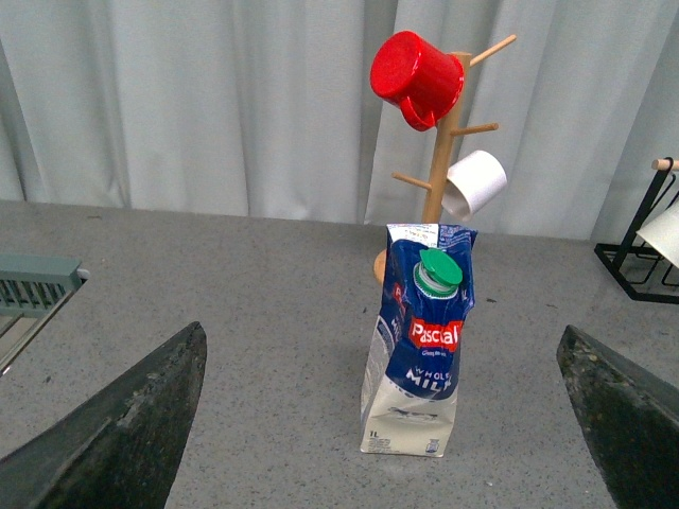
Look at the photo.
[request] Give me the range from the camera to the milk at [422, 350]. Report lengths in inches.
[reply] 10.9
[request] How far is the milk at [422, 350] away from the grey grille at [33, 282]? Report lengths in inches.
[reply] 21.7
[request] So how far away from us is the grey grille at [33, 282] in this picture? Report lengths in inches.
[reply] 22.3
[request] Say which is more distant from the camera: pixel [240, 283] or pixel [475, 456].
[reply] pixel [240, 283]
